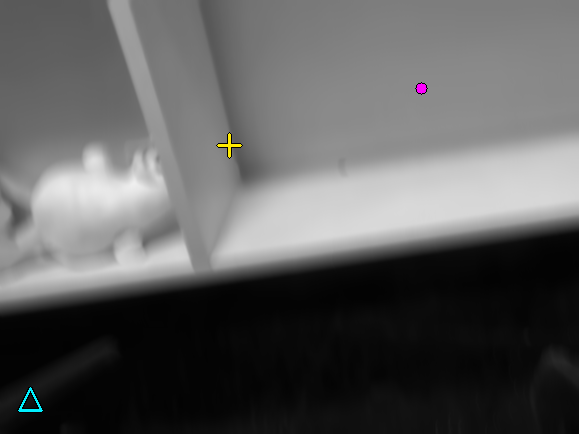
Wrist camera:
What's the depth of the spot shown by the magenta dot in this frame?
0.448 m.
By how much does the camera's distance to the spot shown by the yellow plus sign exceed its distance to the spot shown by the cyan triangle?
0.373 m.
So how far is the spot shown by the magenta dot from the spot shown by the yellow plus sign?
0.212 m.
